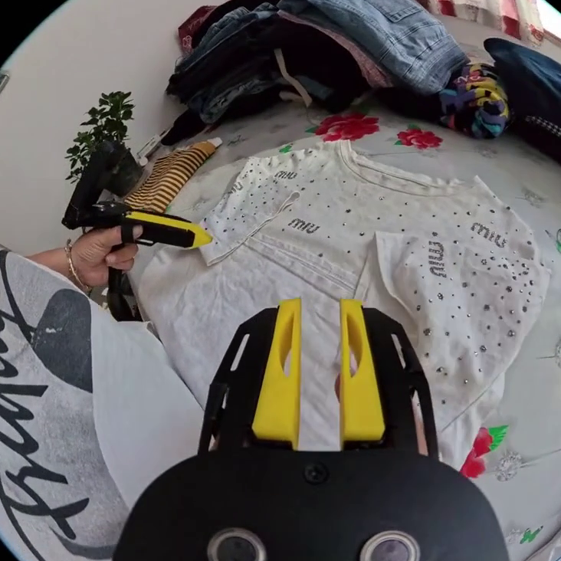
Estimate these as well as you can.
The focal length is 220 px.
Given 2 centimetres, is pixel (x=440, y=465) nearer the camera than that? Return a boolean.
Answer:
False
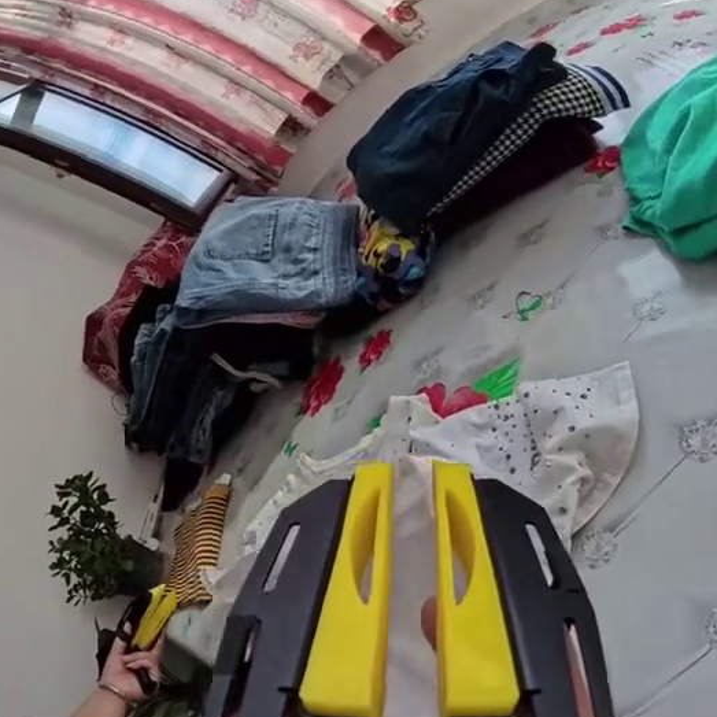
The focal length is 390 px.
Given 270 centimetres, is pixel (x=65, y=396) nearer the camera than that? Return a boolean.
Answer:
True
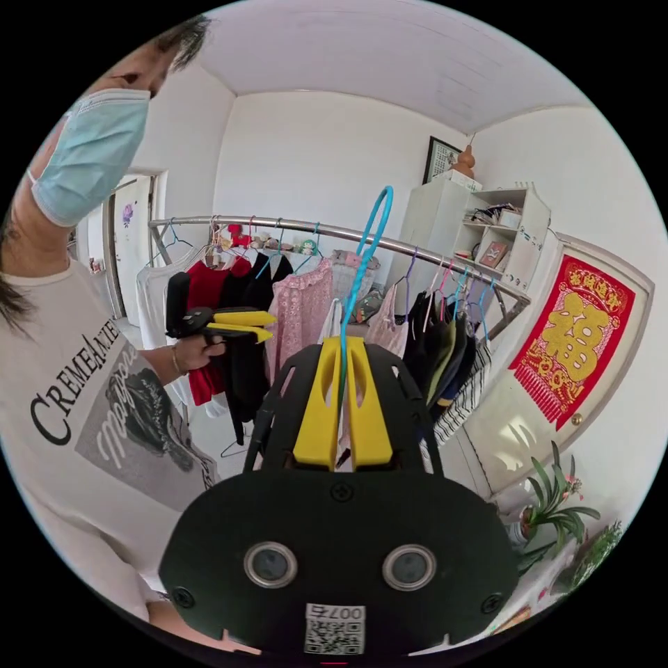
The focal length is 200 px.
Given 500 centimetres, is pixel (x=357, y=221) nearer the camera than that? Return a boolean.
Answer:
True
